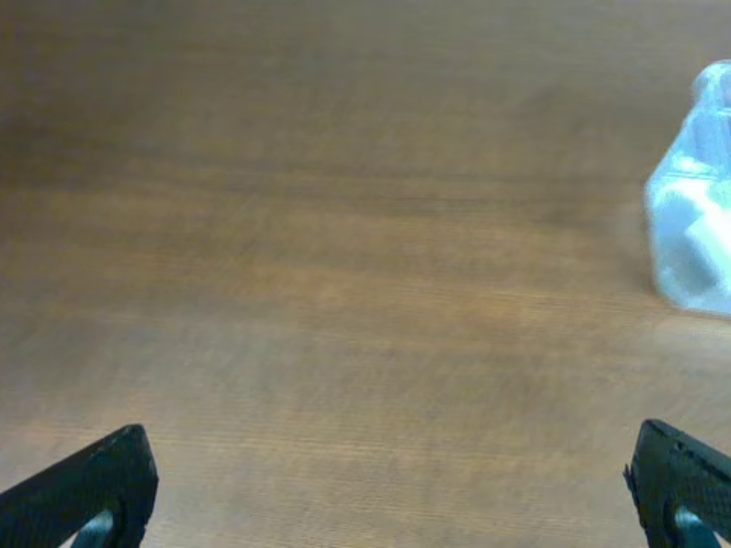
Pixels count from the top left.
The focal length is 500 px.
From the camera's viewpoint, is the spot at pixel 264,166 closer in than the spot at pixel 539,431? Answer: nope
